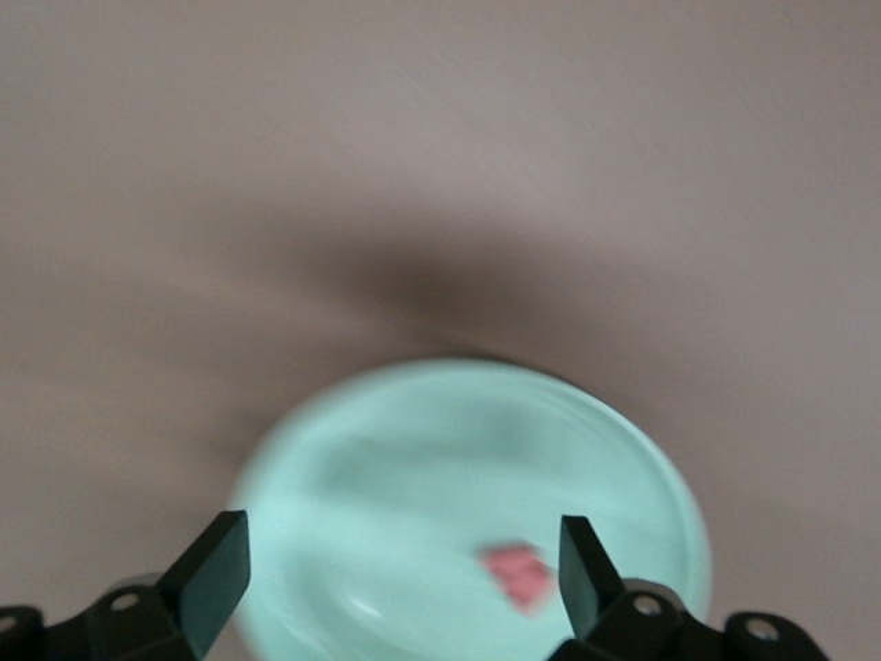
**Question:** Locate a green plate with one point.
**Answer:** (413, 455)

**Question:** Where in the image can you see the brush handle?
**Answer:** I don't see the brush handle anywhere in the frame.

